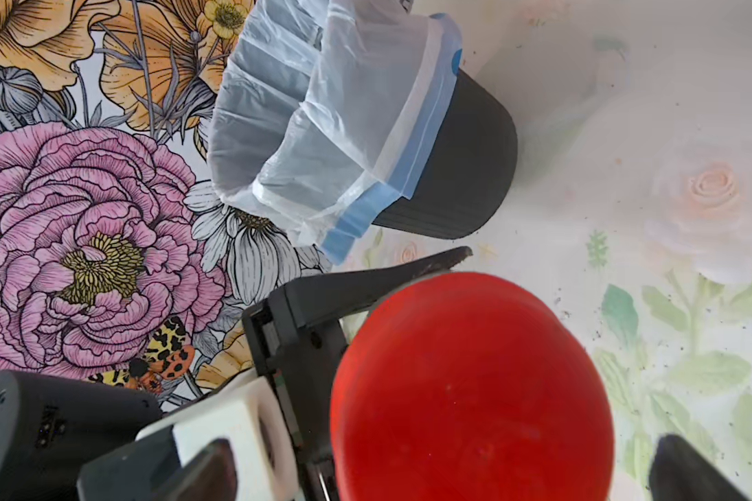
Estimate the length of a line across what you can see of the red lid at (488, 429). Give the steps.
Physical span ≈ 6.2 cm
Opposite edges: (331, 429), (612, 429)
Span in pixels = 612 - 331 = 281 px
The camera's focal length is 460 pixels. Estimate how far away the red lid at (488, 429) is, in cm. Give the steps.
Depth = focal length · physical span / span in pixels = 460 · 6.2 / 281 = 10.1 cm
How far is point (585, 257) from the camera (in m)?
0.453
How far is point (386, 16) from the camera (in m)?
0.378
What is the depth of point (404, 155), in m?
0.366
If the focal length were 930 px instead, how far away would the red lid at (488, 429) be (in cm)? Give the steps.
Depth = focal length · physical span / span in pixels = 930 · 6.2 / 281 = 20.5 cm
